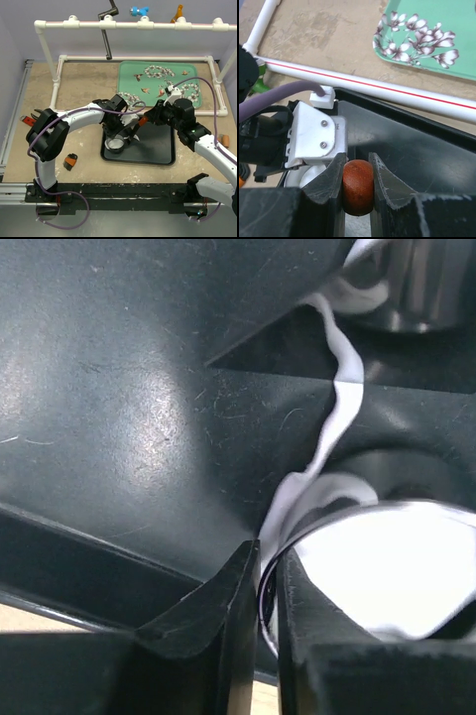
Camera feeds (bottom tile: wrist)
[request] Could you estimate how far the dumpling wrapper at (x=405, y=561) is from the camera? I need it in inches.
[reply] roughly 5.5 inches
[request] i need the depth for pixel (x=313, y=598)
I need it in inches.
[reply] roughly 3.6 inches
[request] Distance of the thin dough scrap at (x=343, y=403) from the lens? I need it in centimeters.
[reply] roughly 13.0 centimeters
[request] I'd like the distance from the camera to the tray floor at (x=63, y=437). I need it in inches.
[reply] roughly 5.4 inches
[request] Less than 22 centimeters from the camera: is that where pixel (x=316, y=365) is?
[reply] yes
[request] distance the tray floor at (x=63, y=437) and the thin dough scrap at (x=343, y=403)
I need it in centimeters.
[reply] roughly 8.7 centimeters
